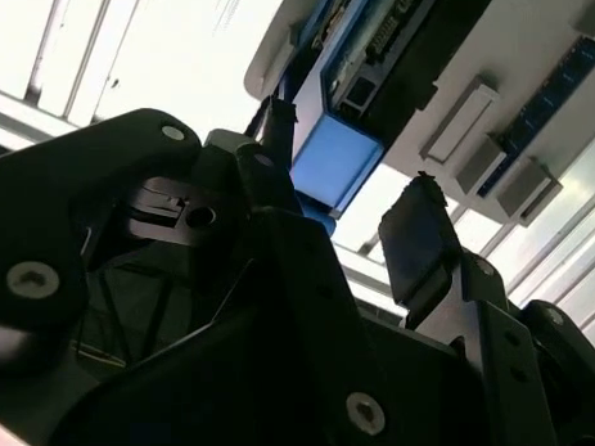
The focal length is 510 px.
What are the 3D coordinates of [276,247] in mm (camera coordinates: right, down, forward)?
(-3, 4, 84)

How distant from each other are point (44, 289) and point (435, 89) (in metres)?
0.119

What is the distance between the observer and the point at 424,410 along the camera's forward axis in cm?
7.9

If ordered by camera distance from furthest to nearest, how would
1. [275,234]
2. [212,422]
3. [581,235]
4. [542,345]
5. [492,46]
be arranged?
1. [581,235]
2. [492,46]
3. [542,345]
4. [275,234]
5. [212,422]

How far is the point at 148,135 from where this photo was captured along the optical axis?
99 mm

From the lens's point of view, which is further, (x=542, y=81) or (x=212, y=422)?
(x=542, y=81)

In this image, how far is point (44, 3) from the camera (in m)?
0.278

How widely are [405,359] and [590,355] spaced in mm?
47

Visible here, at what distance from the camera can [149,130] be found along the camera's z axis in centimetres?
10.1

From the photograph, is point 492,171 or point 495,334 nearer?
point 495,334

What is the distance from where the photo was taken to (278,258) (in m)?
0.082

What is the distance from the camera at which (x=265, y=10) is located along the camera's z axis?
28.0cm

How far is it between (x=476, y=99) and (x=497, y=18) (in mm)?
46

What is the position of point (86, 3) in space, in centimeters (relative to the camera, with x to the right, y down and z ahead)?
(-11.7, -12.2, 27.9)

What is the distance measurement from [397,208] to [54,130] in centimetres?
25.3

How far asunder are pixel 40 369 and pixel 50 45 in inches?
11.05

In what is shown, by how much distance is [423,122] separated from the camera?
308 millimetres

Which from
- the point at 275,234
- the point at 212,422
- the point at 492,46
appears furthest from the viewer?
the point at 492,46

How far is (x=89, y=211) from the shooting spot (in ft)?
0.271

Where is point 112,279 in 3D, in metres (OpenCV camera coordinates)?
(-0.494, 0.150, 1.385)

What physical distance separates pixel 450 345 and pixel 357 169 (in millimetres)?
70

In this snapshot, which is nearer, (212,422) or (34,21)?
(212,422)

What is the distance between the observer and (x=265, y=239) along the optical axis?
3.45 inches
